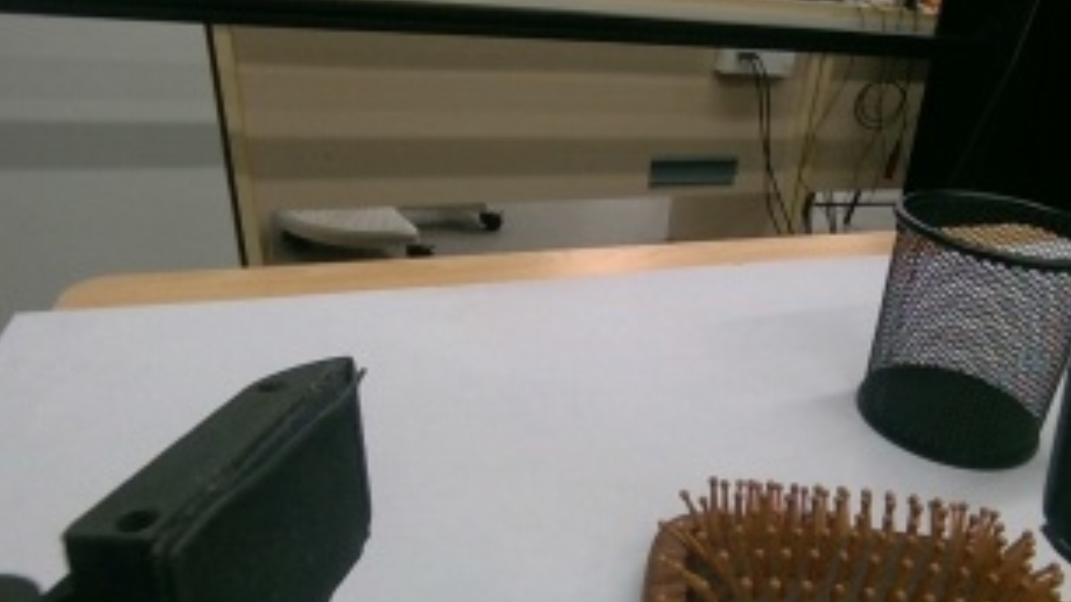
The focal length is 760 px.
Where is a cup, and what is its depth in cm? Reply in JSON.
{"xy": [1002, 260], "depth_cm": 28.5}
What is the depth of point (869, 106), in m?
1.702
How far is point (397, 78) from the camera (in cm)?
133.2
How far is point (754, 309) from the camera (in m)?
0.455
